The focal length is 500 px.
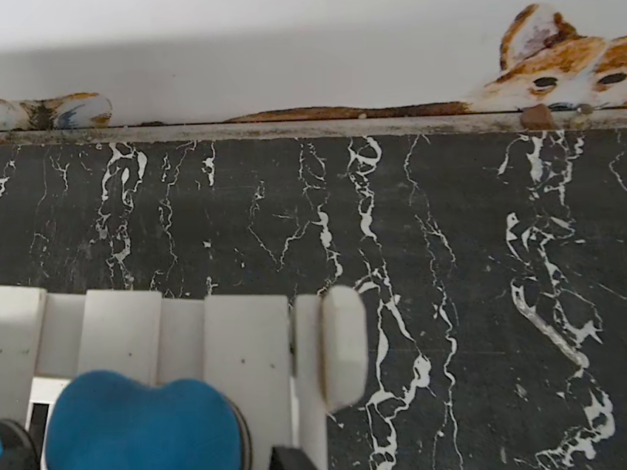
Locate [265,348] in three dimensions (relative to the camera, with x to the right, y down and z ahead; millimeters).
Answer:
(-12, 25, 121)

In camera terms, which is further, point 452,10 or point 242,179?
point 242,179

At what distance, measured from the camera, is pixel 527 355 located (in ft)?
1.375

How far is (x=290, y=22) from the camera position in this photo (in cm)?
38.7

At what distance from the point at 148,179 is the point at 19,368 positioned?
0.342 m

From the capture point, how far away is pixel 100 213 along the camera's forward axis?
0.419 metres

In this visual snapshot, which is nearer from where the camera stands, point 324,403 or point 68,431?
point 68,431

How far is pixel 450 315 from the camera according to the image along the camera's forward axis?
0.423m

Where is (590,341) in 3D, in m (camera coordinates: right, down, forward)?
(0.177, 0.066, 0.427)

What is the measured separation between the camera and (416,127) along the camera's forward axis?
48.3cm

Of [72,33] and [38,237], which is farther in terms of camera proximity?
[38,237]

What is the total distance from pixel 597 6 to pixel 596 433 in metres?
0.269

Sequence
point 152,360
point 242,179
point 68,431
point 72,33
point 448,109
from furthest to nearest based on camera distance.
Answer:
1. point 448,109
2. point 242,179
3. point 72,33
4. point 152,360
5. point 68,431

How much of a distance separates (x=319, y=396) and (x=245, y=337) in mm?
20

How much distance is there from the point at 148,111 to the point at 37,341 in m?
0.385

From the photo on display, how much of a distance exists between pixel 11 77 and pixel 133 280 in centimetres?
21.3

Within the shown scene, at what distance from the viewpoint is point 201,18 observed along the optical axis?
36.9 centimetres

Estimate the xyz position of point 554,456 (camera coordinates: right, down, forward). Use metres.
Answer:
(0.144, 0.131, 0.399)

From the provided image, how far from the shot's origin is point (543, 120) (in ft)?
1.627

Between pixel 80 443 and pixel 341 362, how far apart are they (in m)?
0.053

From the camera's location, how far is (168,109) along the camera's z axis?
0.462 m

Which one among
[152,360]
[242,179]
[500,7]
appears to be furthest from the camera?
[242,179]

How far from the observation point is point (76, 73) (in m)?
0.402
